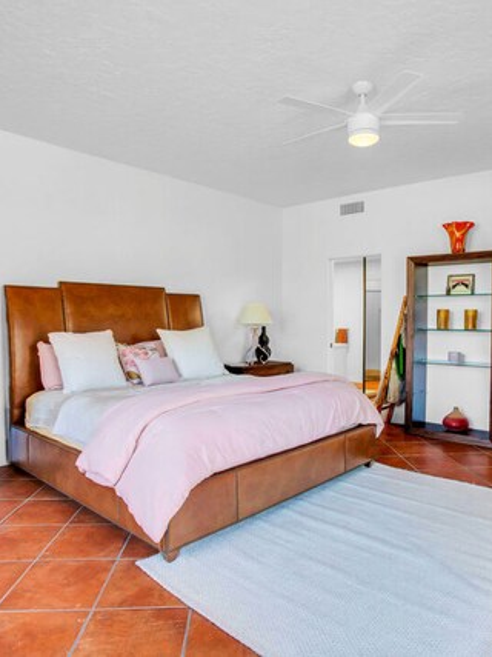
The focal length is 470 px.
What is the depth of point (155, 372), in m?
4.148
